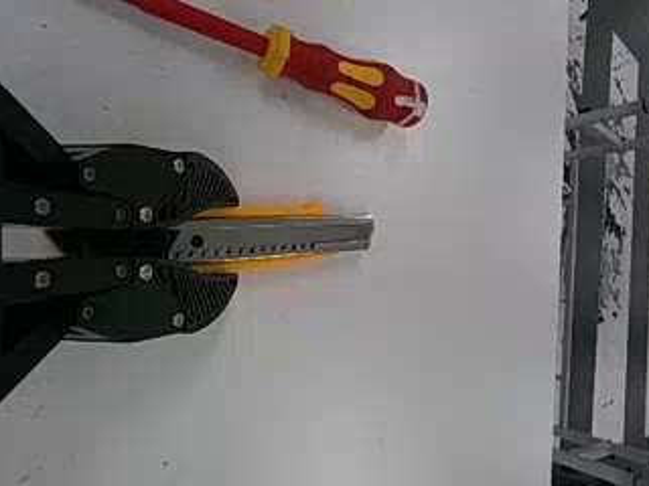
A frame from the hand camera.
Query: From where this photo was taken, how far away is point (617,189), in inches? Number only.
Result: 86
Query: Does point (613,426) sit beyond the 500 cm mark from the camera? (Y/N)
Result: N
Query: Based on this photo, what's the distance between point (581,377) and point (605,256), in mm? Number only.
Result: 625
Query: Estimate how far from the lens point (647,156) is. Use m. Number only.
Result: 2.42
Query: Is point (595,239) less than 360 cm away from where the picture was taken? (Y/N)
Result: Y
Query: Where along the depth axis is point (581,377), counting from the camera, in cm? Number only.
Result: 190
